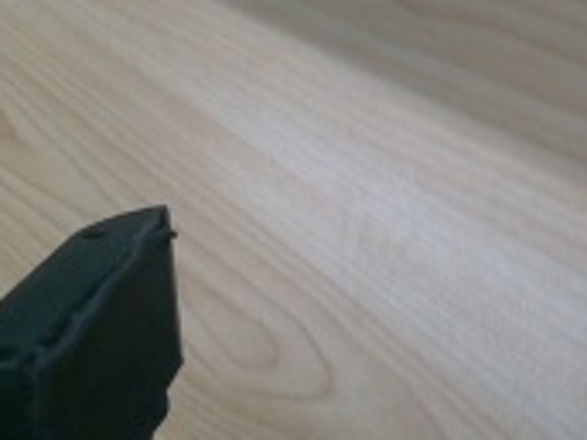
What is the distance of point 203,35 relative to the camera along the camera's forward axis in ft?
0.768

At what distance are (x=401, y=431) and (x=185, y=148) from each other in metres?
0.098

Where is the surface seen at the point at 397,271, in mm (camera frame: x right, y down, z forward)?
(25, 12, 173)

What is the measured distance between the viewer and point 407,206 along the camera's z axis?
0.184m

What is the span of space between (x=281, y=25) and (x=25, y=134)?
81 millimetres

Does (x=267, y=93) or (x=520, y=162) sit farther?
(x=267, y=93)

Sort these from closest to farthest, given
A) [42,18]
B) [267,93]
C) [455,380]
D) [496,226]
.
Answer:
[455,380] → [496,226] → [267,93] → [42,18]

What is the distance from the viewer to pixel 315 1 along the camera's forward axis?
236 mm

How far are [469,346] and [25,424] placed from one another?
0.364 feet

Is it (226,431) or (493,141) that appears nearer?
(226,431)

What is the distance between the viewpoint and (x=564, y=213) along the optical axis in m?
0.175

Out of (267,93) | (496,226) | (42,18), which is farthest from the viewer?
(42,18)

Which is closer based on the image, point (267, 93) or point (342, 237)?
point (342, 237)

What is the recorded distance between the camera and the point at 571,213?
0.175 metres

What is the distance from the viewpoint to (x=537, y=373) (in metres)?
0.153

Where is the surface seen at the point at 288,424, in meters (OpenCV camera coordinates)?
(0.000, 0.042, 0.156)

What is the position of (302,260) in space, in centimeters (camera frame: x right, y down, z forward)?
(0.3, 1.0, 17.9)

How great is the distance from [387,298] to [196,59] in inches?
4.00

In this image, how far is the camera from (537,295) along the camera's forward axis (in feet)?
0.537

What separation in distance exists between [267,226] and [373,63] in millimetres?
63

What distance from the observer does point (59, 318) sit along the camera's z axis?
74 millimetres

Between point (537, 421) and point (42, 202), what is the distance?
135 mm

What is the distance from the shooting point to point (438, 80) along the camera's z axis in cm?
20.8
